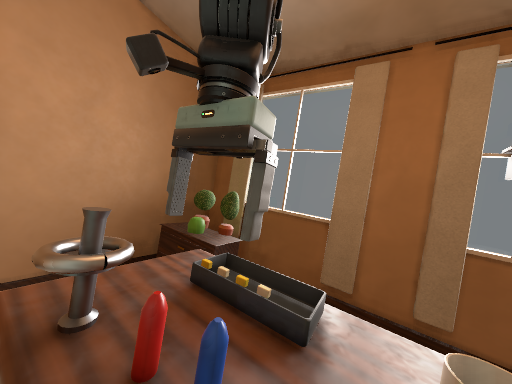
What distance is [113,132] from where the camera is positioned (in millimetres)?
1764

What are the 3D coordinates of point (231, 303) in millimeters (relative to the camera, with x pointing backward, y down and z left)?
(-377, 220, 48)

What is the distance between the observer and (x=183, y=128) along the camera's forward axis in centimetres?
22.0

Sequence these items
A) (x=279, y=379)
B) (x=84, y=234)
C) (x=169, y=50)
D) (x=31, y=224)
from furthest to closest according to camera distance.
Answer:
1. (x=169, y=50)
2. (x=31, y=224)
3. (x=84, y=234)
4. (x=279, y=379)

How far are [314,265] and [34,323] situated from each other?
2117 mm

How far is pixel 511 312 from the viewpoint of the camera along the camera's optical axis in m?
1.344

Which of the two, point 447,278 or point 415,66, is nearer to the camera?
point 447,278

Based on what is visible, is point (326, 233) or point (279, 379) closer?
point (279, 379)

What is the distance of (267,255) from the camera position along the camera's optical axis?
7.753 ft

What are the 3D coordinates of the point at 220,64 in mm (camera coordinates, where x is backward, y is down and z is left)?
(-185, -123, 34)

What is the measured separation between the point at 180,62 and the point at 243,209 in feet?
7.917

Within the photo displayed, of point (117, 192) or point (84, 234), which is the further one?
point (117, 192)

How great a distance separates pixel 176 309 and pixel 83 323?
0.127m

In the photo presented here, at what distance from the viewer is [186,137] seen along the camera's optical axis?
0.214m

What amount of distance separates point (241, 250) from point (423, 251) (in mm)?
1885

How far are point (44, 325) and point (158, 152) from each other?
7.007 ft

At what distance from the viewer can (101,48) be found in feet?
5.286

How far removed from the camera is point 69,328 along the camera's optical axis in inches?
10.19

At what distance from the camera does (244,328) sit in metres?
0.323

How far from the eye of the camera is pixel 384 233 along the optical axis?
1.765 m

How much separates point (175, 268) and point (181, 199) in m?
0.331

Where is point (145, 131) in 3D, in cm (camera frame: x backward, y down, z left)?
(-199.7, -63.1, 115.3)

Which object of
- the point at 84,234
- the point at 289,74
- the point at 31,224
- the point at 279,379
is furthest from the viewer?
the point at 289,74
